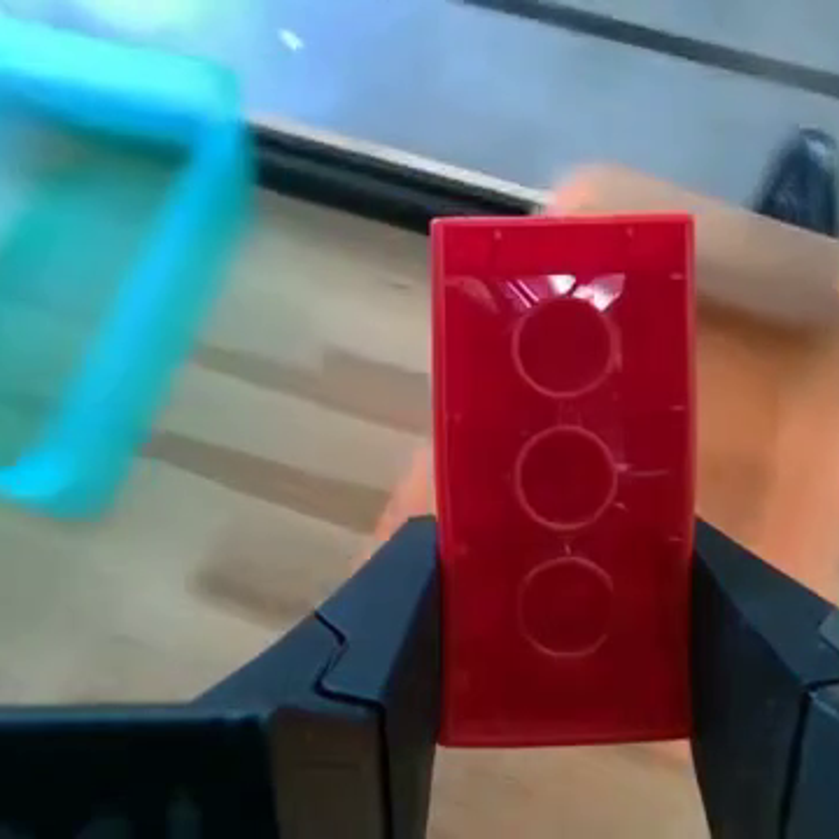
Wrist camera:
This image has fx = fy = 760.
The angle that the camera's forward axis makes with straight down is 27°.
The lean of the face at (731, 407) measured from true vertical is 88°.
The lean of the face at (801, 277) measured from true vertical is 10°.
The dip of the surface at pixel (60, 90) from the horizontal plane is 88°.
